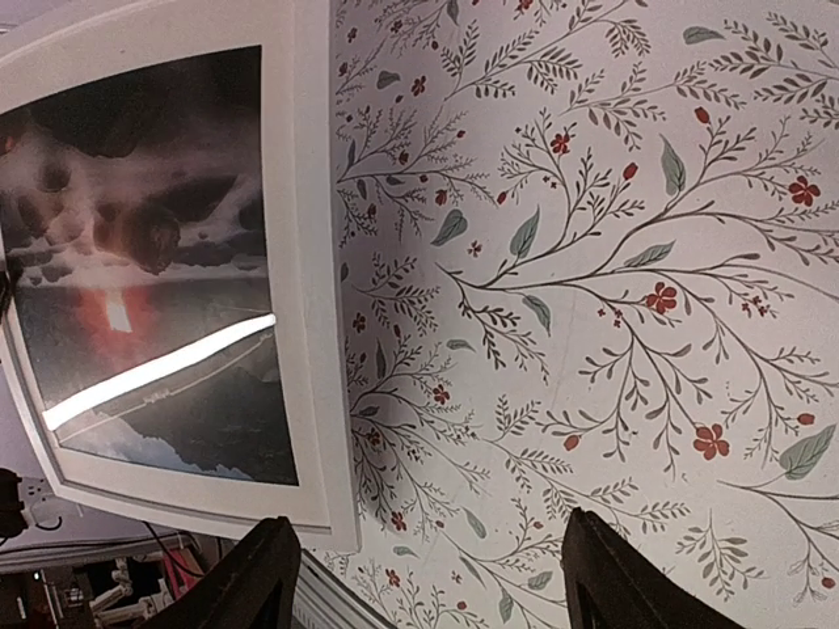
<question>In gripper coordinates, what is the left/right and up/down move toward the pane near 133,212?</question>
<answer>Left: 18.1 cm; up: 4.3 cm</answer>
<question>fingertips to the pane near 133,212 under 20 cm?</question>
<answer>No</answer>
